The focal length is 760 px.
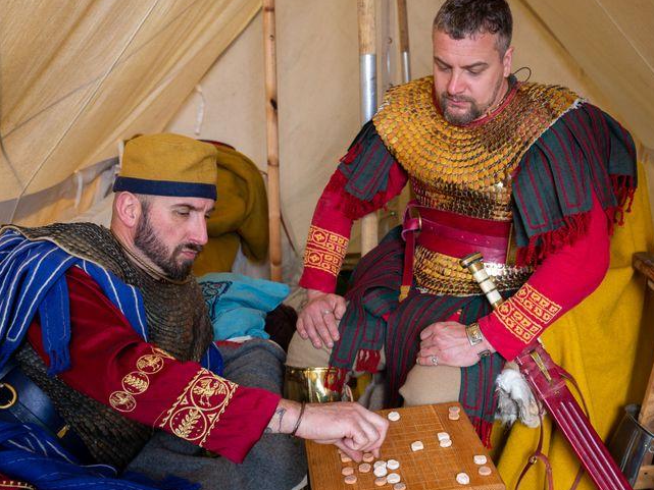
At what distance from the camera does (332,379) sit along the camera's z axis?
203cm

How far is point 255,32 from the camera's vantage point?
337 cm

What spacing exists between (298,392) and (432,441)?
24.6 inches

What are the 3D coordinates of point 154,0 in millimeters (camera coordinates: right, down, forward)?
(-464, -661, 2113)

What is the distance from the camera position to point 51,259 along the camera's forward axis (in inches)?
58.4

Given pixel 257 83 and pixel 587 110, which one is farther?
pixel 257 83

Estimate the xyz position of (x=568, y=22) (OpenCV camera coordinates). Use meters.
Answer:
(0.91, -0.83, 2.82)

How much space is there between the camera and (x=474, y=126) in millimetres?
2071

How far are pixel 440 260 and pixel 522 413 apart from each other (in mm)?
495

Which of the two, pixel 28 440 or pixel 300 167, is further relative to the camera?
pixel 300 167

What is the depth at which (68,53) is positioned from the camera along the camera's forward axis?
1916mm

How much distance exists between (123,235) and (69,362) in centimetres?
38

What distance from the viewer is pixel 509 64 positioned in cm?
204

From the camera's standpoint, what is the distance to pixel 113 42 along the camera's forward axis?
6.86 ft

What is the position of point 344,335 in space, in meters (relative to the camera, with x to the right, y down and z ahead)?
(0.05, 0.25, 2.09)

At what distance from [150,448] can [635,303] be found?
53.3 inches

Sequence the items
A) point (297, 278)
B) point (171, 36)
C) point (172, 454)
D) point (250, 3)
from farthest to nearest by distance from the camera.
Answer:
point (297, 278) → point (250, 3) → point (171, 36) → point (172, 454)

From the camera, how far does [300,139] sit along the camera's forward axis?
353cm

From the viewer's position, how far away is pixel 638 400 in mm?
2163

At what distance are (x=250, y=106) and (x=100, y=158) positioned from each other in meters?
0.84

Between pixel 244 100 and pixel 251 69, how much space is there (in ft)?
0.45

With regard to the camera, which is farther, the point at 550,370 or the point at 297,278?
the point at 297,278

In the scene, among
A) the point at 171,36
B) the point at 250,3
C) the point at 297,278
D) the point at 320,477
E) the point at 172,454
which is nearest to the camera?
the point at 320,477
